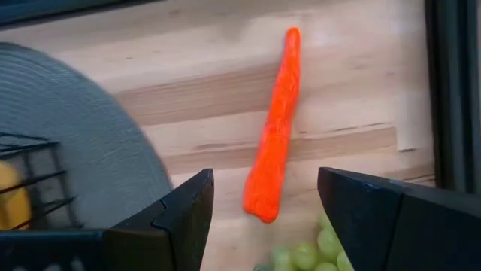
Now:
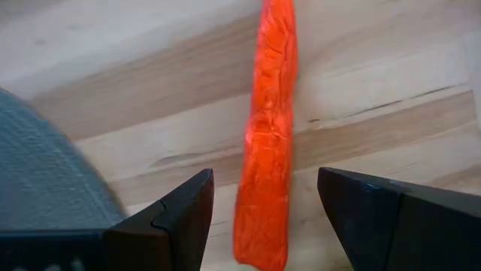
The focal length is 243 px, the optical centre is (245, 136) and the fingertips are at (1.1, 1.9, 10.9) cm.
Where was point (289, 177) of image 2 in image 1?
[284, 165]
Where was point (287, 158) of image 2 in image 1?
[285, 154]
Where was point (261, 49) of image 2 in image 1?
[277, 87]
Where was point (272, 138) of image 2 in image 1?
[277, 141]
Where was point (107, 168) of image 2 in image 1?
[162, 147]
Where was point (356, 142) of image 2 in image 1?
[327, 149]
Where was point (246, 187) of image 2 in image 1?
[258, 169]
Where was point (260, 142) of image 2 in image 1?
[270, 142]
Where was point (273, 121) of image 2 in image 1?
[279, 130]
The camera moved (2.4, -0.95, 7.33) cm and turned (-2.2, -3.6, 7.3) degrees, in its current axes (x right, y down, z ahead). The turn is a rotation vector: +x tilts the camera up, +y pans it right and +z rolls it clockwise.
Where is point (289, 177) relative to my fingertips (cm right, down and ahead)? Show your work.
In image 1: (284, 165)
Lens distortion: small
Without the rotation = (284, 165) rotated by (2.2, 3.6, -7.3) degrees = (302, 150)
Shift in y = 150 - 177 = -27 px
Pixels from centre = 150 - 136 = 14 px
Depth = (focal length × move down - pixels from centre × move ahead) / shift = (243 × (-0.95) - 14 × 7.33) / (-27) = (-230.85 - 102.62) / (-27) = -333.47 / (-27) = 12.4 cm
Right of the camera = (x - centre x) × depth / focal length = (289 - 245) × 12.4 / 243 = 2.2 cm
Down from the camera = (y - centre y) × depth / focal length = (177 - 136) × 12.4 / 243 = 2.1 cm
Offset = (right, down, depth) - fingertips = (2.2, 2.1, 12.4) - (1.1, 1.9, 10.9) = (1.1, 0.2, 1.5) cm
Between the fingers? maybe
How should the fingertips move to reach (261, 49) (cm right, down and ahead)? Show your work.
In image 1: (277, 87)
Lens distortion: small
Without the rotation = (277, 87) rotated by (2.2, 3.6, -7.3) degrees = (286, 72)
Shift in x = 286 - 261 = 25 px
Pixels from centre = 286 - 245 = 41 px
Depth = (focal length × move right - pixels from centre × move ahead) / shift = (243 × 2.4 - 41 × 7.33) / 25 = (583.2 - 300.53) / 25 = 282.67 / 25 = 11.3 cm
Right of the camera = (x - centre x) × depth / focal length = (261 - 245) × 11.3 / 243 = 0.7 cm
Down from the camera = (y - centre y) × depth / focal length = (49 - 136) × 11.3 / 243 = -4.0 cm
Offset = (right, down, depth) - fingertips = (0.7, -4.0, 11.3) - (1.1, 1.9, 10.9) = (-0.4, -5.9, 0.4) cm
Between the fingers? no
